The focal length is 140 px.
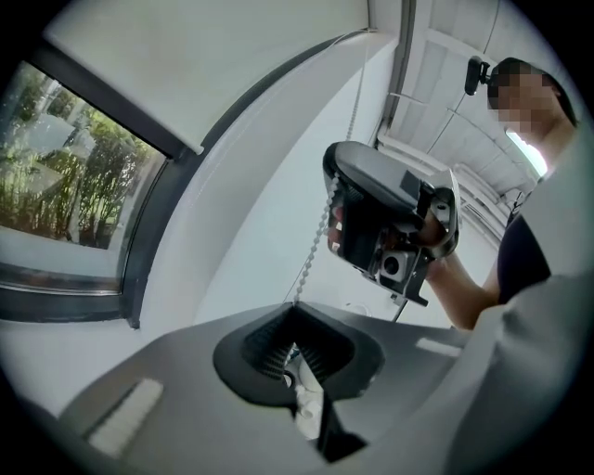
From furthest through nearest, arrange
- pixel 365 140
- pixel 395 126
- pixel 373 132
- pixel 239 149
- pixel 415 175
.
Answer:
1. pixel 395 126
2. pixel 373 132
3. pixel 365 140
4. pixel 239 149
5. pixel 415 175

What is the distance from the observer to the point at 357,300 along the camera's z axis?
136.2cm

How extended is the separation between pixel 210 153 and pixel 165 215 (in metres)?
0.199

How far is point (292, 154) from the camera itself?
0.787ft

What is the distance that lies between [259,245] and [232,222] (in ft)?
0.283

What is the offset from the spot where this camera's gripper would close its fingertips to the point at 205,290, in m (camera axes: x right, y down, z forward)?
(-0.170, 0.051, 0.114)

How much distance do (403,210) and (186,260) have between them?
1.176 ft

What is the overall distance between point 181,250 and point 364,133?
109.1 centimetres

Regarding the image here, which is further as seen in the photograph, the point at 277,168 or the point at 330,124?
the point at 330,124

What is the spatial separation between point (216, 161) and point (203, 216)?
13.7 cm

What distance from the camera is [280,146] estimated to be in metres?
0.239

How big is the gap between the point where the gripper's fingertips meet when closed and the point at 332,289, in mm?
1484

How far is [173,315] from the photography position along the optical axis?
24.0 centimetres

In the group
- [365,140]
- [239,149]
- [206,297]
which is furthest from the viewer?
[365,140]

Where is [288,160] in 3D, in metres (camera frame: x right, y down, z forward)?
(-0.010, -0.136, 0.240)

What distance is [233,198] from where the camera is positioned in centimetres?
24.4

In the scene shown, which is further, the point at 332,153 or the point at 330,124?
the point at 330,124

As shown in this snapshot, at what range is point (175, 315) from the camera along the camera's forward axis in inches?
9.34

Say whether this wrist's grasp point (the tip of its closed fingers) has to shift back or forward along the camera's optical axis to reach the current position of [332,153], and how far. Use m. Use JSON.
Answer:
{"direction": "back", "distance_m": 0.020}

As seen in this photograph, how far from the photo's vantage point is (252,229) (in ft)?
0.832

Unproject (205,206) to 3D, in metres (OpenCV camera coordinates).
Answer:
(-0.184, -0.059, 0.263)

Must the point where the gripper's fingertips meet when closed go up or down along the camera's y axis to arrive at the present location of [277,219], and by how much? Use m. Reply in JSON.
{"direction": "up", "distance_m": 0.088}

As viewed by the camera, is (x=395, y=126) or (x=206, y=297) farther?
(x=395, y=126)

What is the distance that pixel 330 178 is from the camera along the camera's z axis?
10.2cm

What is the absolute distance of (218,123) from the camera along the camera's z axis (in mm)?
280

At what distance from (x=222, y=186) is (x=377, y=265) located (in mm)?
295

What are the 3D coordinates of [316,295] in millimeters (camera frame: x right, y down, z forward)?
(254, 663, 1439)
